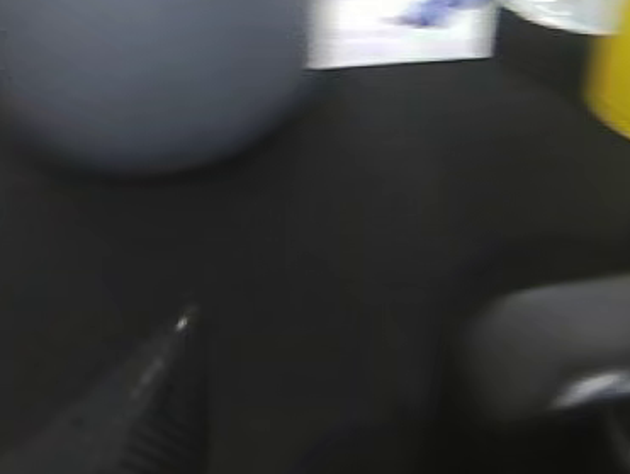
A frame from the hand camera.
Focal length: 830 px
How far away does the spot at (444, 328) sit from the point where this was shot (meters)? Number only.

0.178

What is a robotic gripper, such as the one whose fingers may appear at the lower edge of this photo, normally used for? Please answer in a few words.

Grasping and holding objects

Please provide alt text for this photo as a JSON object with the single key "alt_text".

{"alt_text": "Blurry close-up of a dark surface with a rounded grey object at the upper left, a white item with a bluish-purple mark at the top, and part of a yellow object at the right edge."}

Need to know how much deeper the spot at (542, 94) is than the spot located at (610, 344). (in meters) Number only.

0.149

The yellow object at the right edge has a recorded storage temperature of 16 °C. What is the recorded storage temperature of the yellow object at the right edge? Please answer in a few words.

16 °C

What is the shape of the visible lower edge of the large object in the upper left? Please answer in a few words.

Rounded, curving outward

